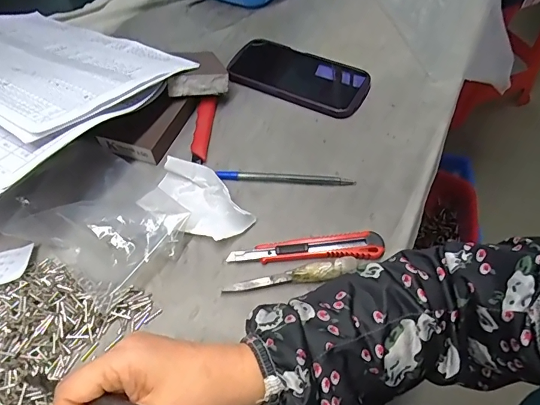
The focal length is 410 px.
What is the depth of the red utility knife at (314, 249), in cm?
36.7
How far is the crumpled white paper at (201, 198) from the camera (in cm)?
39.1
